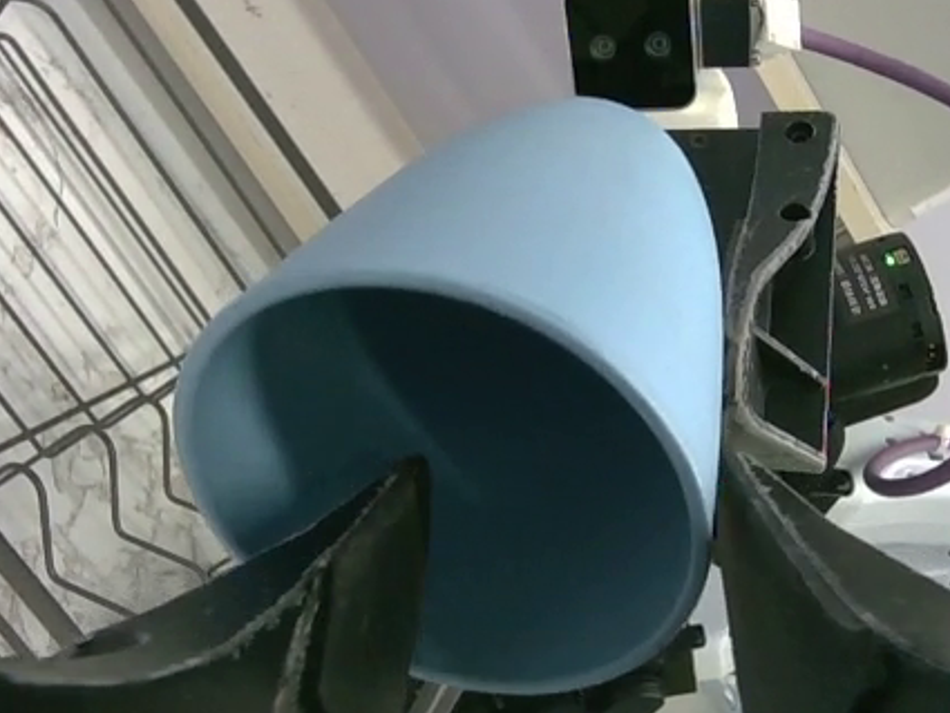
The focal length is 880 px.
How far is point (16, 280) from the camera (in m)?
0.42
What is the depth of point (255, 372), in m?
0.13
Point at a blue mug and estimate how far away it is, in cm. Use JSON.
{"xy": [361, 372], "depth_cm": 15.3}
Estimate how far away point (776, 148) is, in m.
0.24
